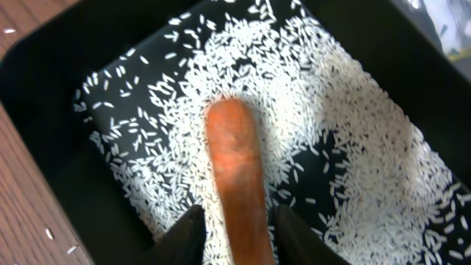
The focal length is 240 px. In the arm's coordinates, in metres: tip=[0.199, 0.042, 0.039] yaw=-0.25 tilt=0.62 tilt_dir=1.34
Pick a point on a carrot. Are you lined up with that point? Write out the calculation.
Carrot: at (231, 129)
Going straight down, the gripper lands at: (235, 208)
Gap right in the picture ≈ -0.003 m
Gap up in the picture ≈ 0.040 m
Picture right, in the arm's axes = (cos(yaw), sin(yaw)) = (cos(-0.25), sin(-0.25)) = (0.969, -0.247)
Picture up, in the arm's axes = (-sin(yaw), cos(yaw)) = (0.247, 0.969)
Move = gap right * picture right + gap up * picture up = -0.003 * (0.969, -0.247) + 0.040 * (0.247, 0.969) = (0.007, 0.040) m
Goal = tip + move = (0.199, 0.042) + (0.007, 0.040) = (0.206, 0.082) m
Length of the move = sqrt(0.007^2 + 0.040^2) = 0.041 m
Lined up (within 0.02 m)? 0.041 >= 0.02, so no
